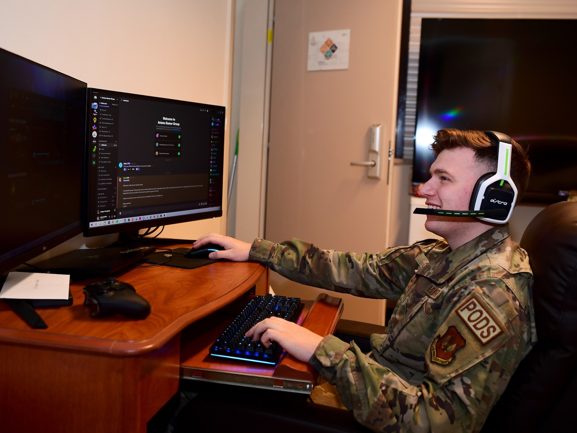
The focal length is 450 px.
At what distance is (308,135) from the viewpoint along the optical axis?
2.66 meters

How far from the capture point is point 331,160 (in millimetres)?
2627

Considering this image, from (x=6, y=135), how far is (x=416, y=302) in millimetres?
948

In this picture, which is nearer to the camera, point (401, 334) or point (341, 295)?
point (401, 334)

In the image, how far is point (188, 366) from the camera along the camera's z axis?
925mm

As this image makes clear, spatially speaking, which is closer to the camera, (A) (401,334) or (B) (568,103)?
(A) (401,334)

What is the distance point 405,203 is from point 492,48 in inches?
41.8

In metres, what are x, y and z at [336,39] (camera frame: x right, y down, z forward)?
(0.27, -1.00, 2.54)

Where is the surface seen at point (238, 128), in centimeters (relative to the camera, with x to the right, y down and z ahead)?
(-30, -52, 270)

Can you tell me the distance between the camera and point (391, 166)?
2.49 meters

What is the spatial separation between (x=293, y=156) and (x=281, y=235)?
0.49 m

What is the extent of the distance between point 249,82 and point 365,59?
683 millimetres

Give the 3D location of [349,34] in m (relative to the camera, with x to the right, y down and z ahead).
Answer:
(0.34, -1.01, 2.50)

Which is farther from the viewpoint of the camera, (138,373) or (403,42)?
(403,42)

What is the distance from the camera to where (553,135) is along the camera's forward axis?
2589 millimetres

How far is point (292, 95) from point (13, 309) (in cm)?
210

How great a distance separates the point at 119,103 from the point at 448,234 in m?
0.92

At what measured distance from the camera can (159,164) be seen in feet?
4.36

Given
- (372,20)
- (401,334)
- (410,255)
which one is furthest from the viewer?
(372,20)

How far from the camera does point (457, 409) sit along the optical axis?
0.84 metres

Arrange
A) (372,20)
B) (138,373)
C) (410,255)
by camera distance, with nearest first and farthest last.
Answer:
1. (138,373)
2. (410,255)
3. (372,20)

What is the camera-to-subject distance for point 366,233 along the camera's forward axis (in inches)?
101

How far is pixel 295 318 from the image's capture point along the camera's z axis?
1200 mm
